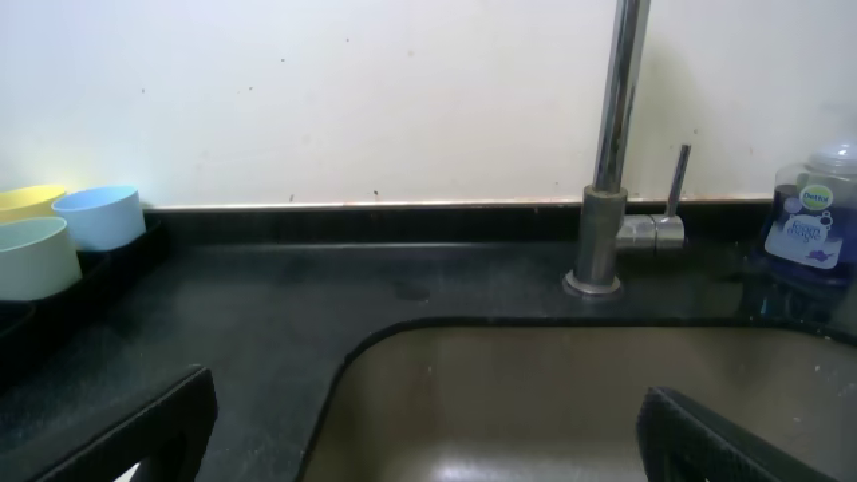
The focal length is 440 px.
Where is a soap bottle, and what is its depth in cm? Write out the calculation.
Pixel: (808, 241)
Edge pixels: (808, 159), (808, 281)
Span in pixels = 281 - 159 = 122 px
Actual span ≈ 12.0 cm
Depth = focal length · actual span / span in pixels = 440 · 12.0 / 122 = 43.3 cm
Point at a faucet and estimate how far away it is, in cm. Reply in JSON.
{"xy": [613, 232], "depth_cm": 39.6}
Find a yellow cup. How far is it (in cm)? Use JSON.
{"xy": [24, 202], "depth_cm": 49.3}
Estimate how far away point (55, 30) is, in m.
0.449
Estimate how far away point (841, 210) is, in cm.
40.7
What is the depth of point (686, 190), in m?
0.506
